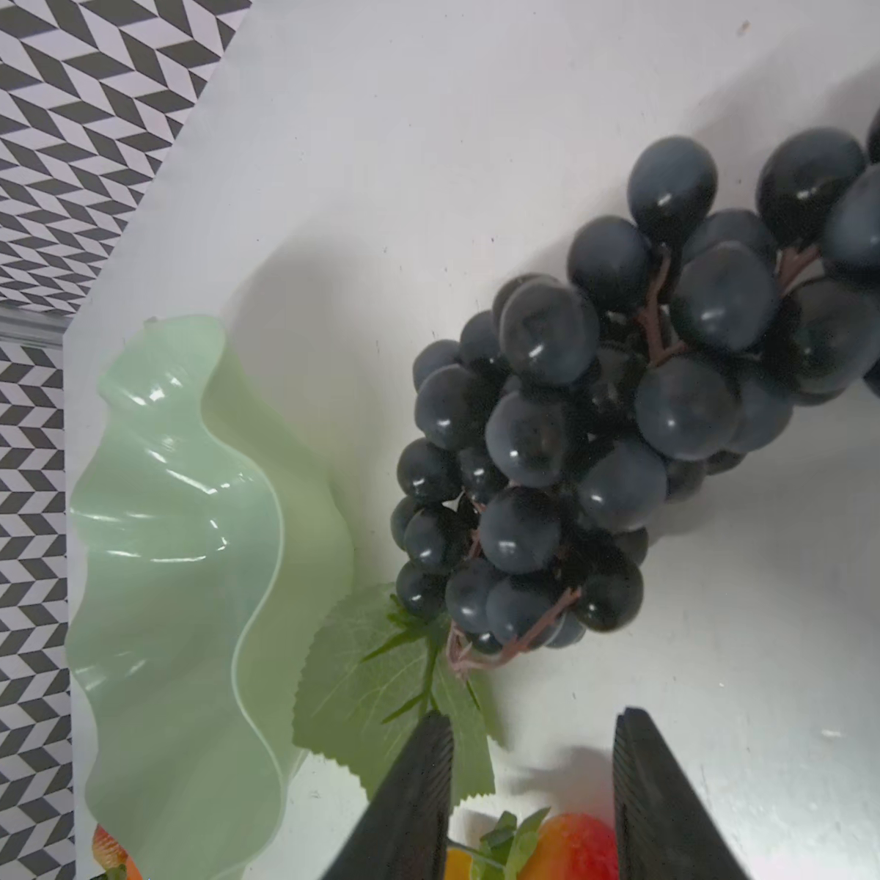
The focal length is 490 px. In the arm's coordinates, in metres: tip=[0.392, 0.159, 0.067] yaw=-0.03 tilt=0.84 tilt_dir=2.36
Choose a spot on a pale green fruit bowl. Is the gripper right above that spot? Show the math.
Pale green fruit bowl: pixel (179, 570)
Going straight down, the gripper lands at: (622, 658)
Error right in the image ≈ -0.252 m
Error up in the image ≈ -0.005 m (measured in the arm's xy plane; from this camera angle, the point appears above the landing spot)
Image right, in the arm's axes = (cos(yaw), sin(yaw)) = (cos(-0.03), sin(-0.03)) = (1.000, -0.030)
Image up, in the arm's axes = (-sin(yaw), cos(yaw)) = (0.030, 1.000)
Move = error right * image right + error up * image up = -0.252 * (1.000, -0.030) + (-0.005) * (0.030, 1.000) = (-0.252, 0.003) m
New position = tip + move = (0.392, 0.159) + (-0.252, 0.003) = (0.140, 0.162) m
Distance to move = sqrt((-0.252)^2 + 0.003^2) = 0.252 m
Lined up (within 0.02 m)? 0.252 >= 0.02, so no
